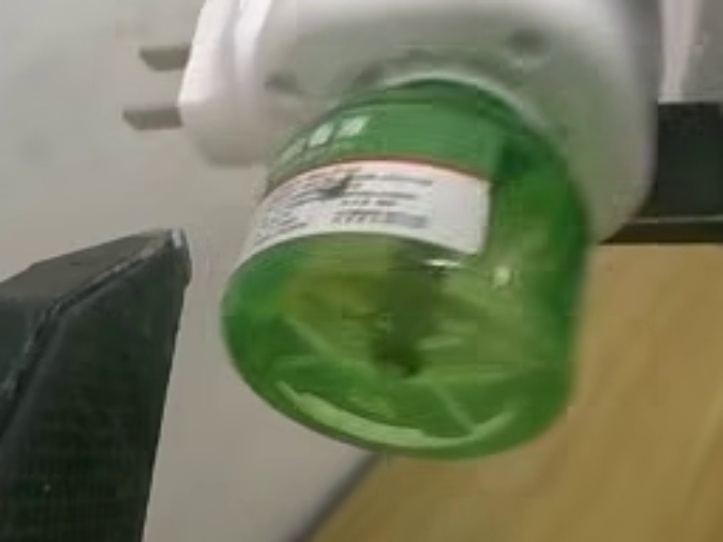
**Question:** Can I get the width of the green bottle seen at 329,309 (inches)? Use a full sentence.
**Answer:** The real width of the green bottle seen at 329,309 is roughly 1.4in.

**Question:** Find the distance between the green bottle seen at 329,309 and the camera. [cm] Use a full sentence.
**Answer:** From the lens, the green bottle seen at 329,309 is about 11.7cm away.

